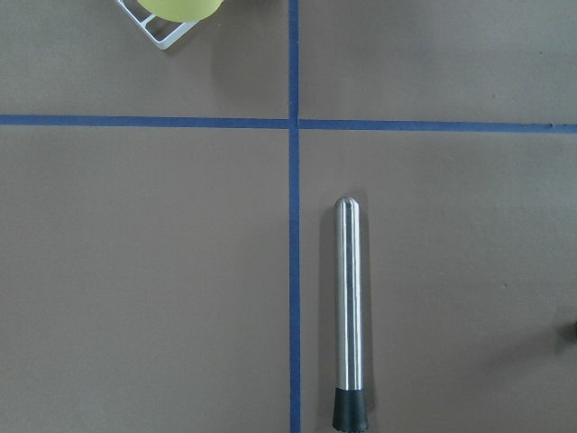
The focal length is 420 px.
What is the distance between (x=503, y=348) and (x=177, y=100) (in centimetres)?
39.7

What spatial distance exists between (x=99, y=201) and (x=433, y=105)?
0.340 meters

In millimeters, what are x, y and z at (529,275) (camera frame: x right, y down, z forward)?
(237, 56, 413)

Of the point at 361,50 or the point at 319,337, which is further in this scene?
the point at 361,50

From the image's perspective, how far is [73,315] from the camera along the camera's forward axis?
383 mm

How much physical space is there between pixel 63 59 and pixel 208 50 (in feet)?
0.459

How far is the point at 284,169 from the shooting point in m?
0.408

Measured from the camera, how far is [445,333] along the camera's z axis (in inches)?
15.85

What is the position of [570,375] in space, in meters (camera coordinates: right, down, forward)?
(0.274, 0.153, 0.406)

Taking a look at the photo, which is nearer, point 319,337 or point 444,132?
point 319,337

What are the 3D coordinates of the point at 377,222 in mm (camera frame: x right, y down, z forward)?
(86, 3, 409)

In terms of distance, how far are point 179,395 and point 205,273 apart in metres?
0.112

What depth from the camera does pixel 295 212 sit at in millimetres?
405

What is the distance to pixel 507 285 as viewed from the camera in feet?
1.347

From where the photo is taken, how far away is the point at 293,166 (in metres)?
0.409

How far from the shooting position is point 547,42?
0.438 m

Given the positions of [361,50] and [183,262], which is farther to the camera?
[361,50]

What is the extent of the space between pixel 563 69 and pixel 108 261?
49.8 cm

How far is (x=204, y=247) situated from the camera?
0.396m

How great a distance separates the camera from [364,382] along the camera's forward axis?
1.290ft

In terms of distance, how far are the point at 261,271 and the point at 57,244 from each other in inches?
7.52
